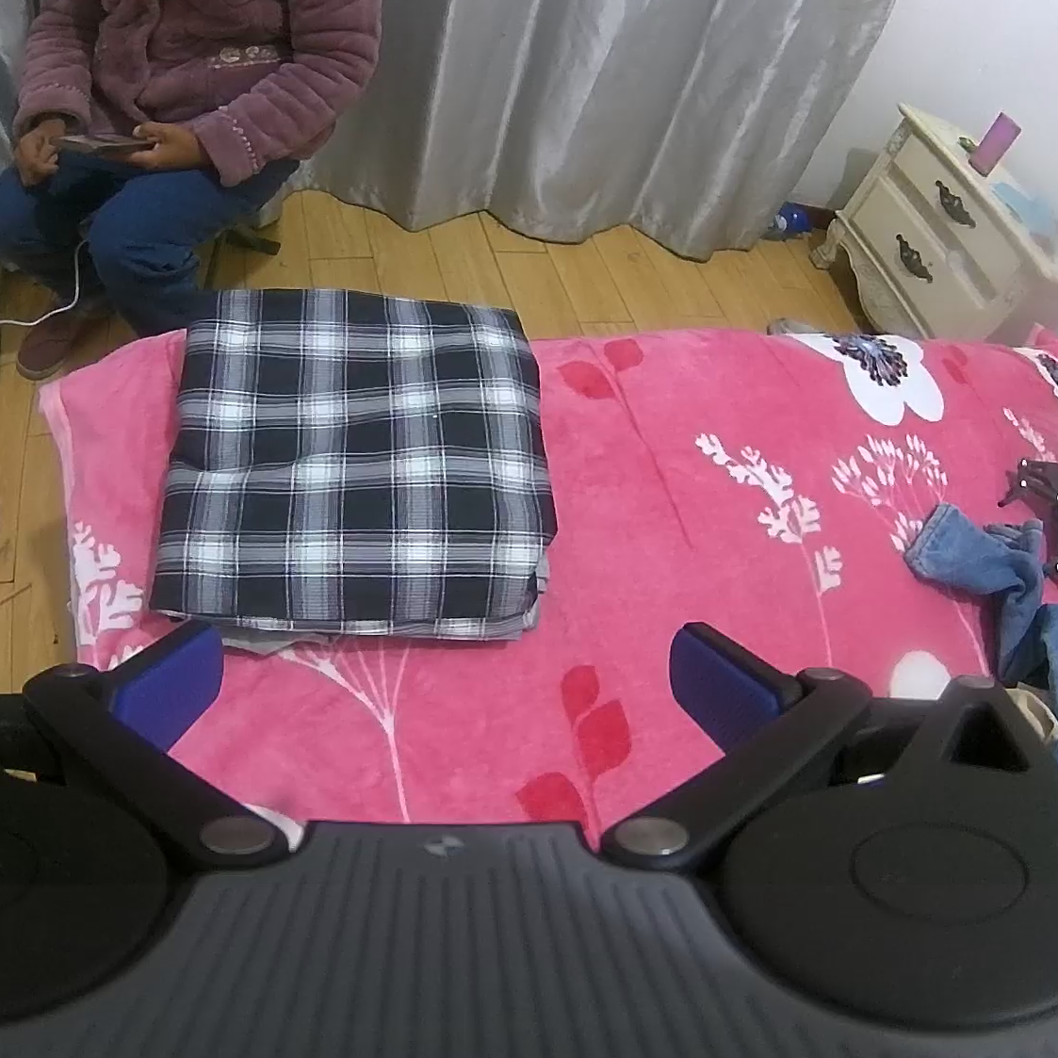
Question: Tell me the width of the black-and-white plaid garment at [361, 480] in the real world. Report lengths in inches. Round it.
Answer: About 10 in.

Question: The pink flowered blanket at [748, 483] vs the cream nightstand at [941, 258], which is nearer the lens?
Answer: The pink flowered blanket.

